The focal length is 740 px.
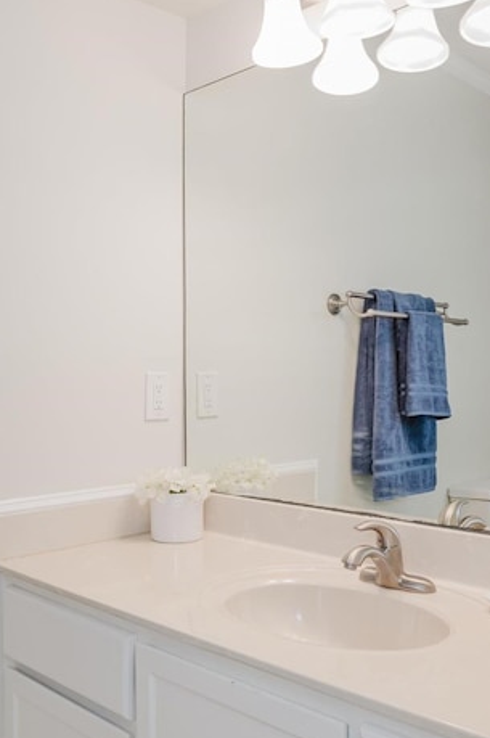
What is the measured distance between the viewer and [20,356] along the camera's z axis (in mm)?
1719

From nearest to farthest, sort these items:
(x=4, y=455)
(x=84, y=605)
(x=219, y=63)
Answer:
(x=84, y=605), (x=4, y=455), (x=219, y=63)

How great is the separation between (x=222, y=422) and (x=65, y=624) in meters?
0.74

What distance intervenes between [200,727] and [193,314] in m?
1.16

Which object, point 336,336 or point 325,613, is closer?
point 325,613

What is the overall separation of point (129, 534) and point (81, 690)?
22.1 inches

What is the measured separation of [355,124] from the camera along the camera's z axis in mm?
1742

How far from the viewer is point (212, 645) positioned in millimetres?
1112

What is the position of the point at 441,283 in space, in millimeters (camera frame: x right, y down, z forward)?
(405, -171, 1562)

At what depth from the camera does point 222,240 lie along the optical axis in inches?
79.5

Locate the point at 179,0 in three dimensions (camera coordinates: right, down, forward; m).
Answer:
(-0.17, -0.94, 2.01)

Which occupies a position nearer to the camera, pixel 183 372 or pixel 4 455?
pixel 4 455

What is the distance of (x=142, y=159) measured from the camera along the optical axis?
6.54ft

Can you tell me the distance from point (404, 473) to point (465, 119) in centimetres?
73

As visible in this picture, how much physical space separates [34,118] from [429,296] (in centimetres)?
99

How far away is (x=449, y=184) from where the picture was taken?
1564mm

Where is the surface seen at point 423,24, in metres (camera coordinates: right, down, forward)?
(0.35, -0.67, 1.53)

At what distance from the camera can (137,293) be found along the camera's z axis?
196 centimetres

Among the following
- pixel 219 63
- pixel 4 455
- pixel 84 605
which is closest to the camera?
pixel 84 605

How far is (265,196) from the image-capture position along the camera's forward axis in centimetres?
194

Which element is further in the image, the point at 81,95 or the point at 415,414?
the point at 81,95

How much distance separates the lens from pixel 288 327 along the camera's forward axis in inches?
74.0

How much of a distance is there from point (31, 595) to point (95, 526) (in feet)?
1.02
